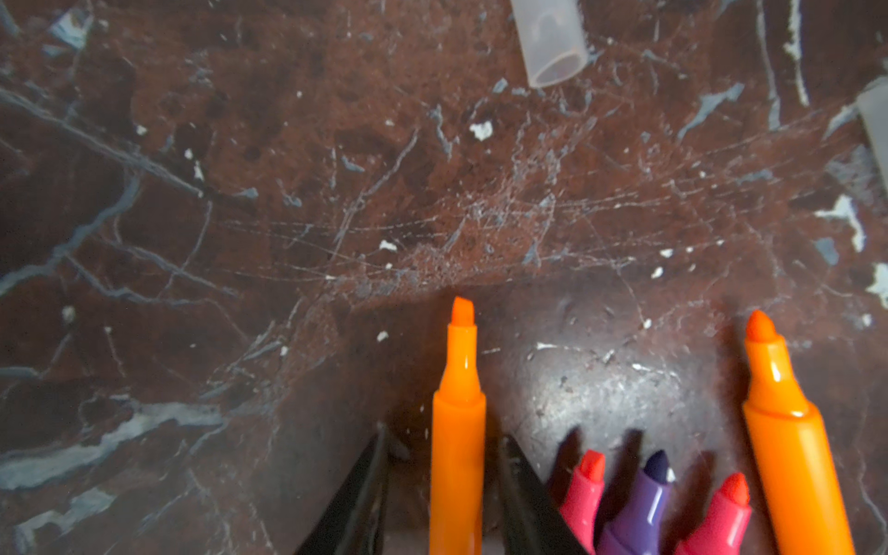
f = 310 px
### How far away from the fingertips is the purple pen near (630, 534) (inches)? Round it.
Approximately 2 in.

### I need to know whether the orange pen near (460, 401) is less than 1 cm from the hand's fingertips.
Nope

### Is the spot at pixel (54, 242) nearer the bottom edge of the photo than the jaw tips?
Nope.

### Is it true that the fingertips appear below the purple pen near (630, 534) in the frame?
Nope.

